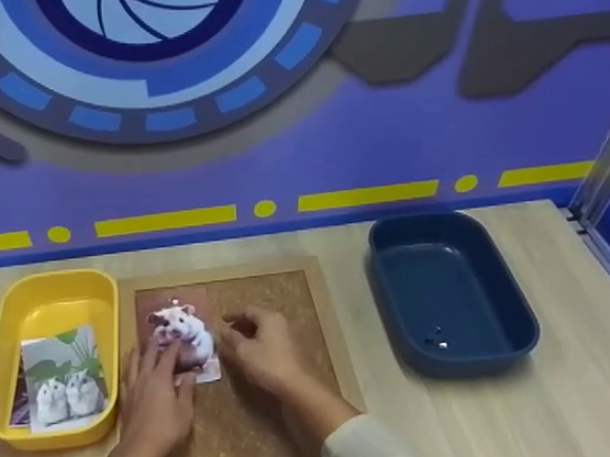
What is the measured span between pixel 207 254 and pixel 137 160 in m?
0.19

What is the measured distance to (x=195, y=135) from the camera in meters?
0.78

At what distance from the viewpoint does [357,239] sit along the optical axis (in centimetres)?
94.0

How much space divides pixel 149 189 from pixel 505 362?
20.84 inches

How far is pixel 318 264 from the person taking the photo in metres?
0.89

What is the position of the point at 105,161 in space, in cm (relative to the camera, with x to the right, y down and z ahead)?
(-27.5, -9.4, 77.1)

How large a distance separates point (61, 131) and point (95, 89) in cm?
7.8

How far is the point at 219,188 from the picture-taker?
864 mm

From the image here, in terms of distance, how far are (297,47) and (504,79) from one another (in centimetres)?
29.5

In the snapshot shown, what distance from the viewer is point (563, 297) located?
2.980 feet

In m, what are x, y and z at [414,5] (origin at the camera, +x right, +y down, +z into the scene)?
(0.125, -0.265, 0.728)

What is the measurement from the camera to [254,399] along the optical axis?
2.405 ft

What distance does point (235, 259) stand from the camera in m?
0.89

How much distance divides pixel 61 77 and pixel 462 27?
0.50 metres

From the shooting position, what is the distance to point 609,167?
0.99 m

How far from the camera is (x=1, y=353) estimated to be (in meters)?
0.70

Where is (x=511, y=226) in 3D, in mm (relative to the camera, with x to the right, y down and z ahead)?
(314, -3, 993)

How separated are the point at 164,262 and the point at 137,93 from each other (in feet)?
0.92
